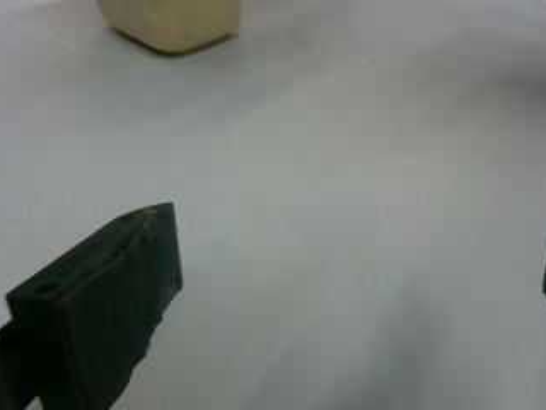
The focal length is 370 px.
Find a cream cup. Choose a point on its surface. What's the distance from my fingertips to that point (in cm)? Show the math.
Where the fingertips would meet: at (361, 226), depth ≈ 11.2 cm
Cream cup: at (174, 21), depth ≈ 24.0 cm
Forward = object depth − fingertip depth = 24.0 − 11.2 = 12.8 cm
Right of the fingertips ≈ -11.0 cm
Down from the fingertips ≈ -12.7 cm
Straight-line distance = √(forward² + right² + down²) = √(12.8² + (-11.0)² + (-12.7)²) = 21.1 cm
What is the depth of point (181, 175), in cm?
18.8
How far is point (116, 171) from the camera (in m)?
0.183
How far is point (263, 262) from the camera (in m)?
0.161
